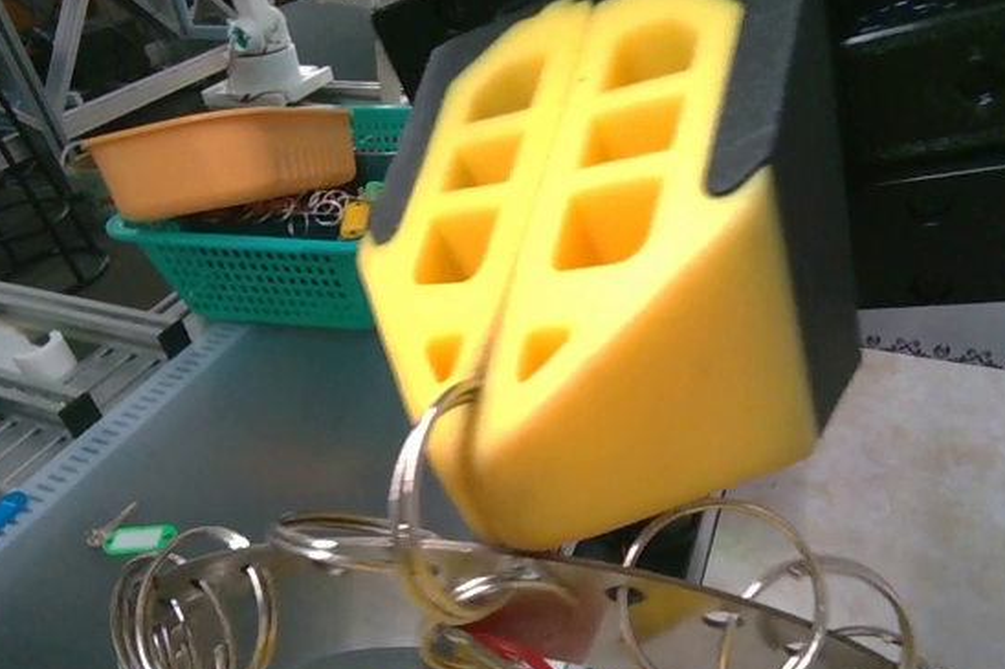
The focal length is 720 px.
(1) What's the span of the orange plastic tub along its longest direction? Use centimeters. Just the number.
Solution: 21.6
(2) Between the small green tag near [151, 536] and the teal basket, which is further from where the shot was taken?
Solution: teal basket
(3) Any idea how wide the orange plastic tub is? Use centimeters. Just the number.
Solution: 6.9
